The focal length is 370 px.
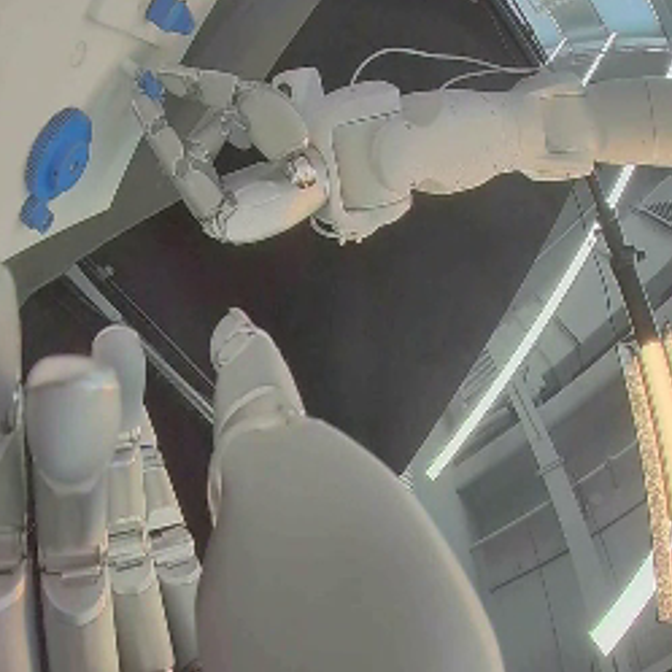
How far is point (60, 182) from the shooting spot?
217 millimetres

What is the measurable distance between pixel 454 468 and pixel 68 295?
316.4 cm

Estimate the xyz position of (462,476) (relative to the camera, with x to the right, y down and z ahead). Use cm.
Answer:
(115.7, 92.8, 309.0)

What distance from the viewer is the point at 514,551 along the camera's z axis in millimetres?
2386

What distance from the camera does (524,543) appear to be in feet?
7.665

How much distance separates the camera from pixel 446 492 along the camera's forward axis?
3.055 metres

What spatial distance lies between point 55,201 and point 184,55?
184 mm

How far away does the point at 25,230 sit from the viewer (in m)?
0.230

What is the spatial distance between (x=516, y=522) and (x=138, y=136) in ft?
9.593

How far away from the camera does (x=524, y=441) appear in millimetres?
2696

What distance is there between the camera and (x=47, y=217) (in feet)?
0.727

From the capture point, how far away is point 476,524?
2823 millimetres

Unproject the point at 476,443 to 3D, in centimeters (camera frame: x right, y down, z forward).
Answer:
(130.0, 71.7, 320.4)

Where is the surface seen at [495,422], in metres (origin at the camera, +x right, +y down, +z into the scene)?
(1.433, 0.540, 3.126)

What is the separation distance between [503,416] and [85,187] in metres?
3.306

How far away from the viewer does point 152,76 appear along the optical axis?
0.265 meters
